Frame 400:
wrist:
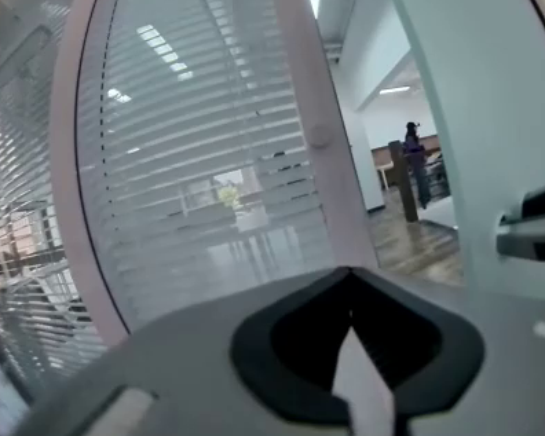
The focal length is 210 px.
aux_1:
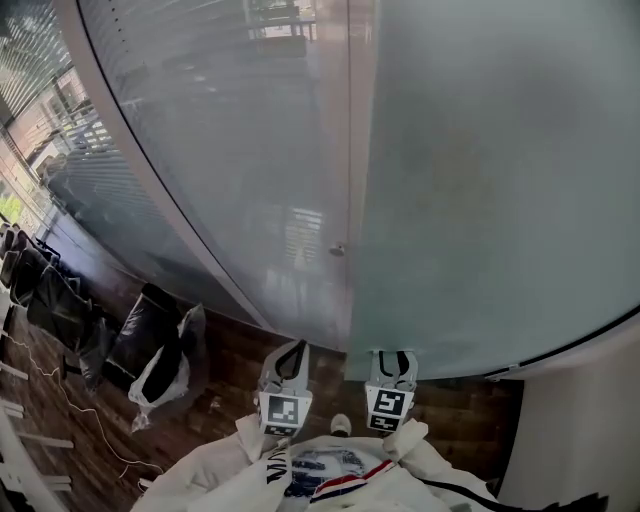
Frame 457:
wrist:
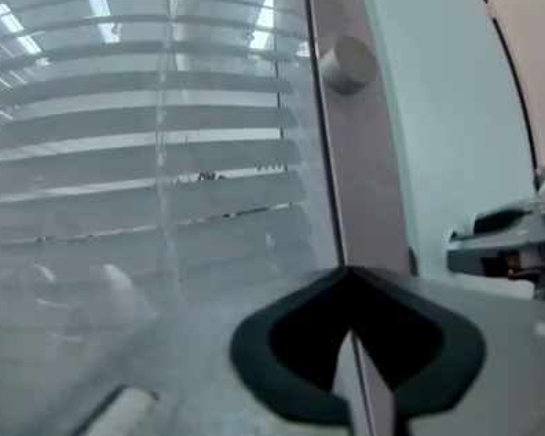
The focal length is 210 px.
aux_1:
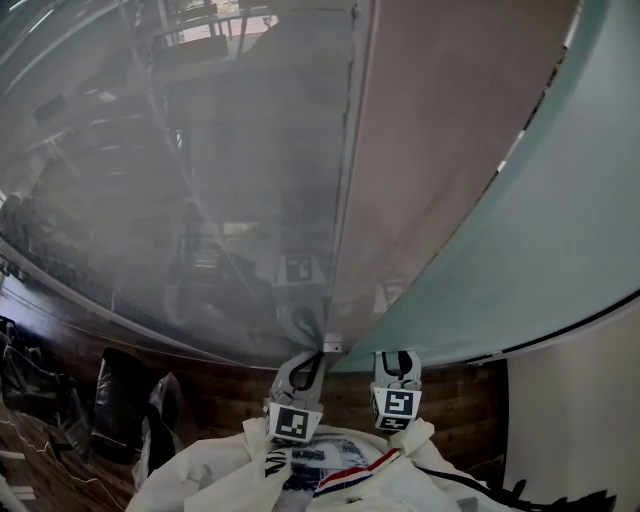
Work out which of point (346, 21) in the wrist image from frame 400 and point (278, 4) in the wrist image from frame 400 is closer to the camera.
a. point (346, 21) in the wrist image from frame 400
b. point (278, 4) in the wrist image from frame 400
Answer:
b. point (278, 4) in the wrist image from frame 400
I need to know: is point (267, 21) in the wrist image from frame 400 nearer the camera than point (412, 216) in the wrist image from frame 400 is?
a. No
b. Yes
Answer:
b. Yes
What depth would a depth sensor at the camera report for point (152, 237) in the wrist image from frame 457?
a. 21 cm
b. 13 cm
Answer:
b. 13 cm
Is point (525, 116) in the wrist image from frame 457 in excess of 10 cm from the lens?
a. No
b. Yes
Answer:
b. Yes
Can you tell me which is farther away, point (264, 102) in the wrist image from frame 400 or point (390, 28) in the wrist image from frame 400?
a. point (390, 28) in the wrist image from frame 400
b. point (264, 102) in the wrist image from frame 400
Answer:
a. point (390, 28) in the wrist image from frame 400
